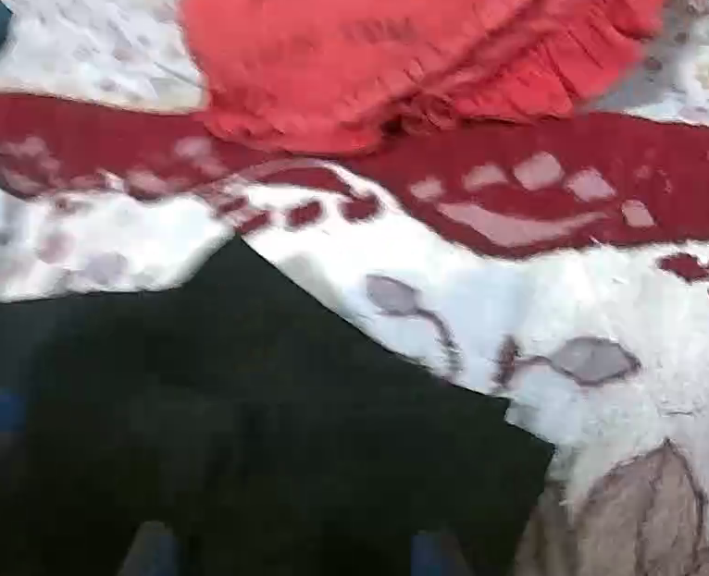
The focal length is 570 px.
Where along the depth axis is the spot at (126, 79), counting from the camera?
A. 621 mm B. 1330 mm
A
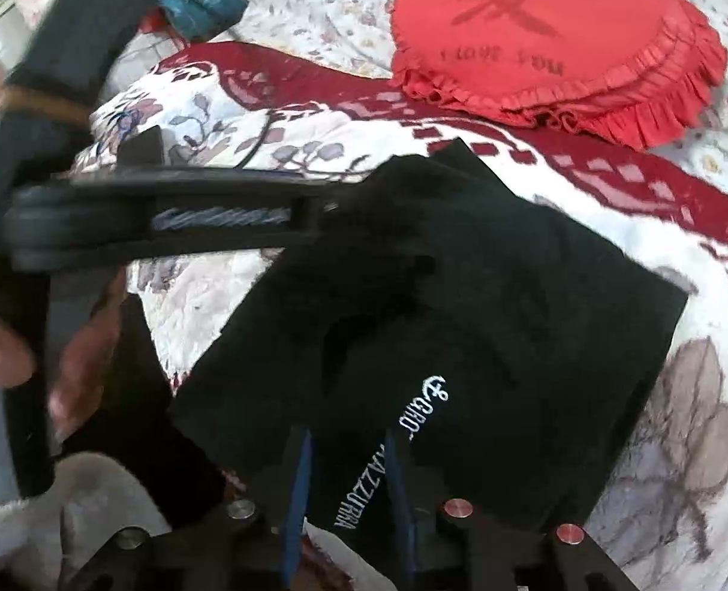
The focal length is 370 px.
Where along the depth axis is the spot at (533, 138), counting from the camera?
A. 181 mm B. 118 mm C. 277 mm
C
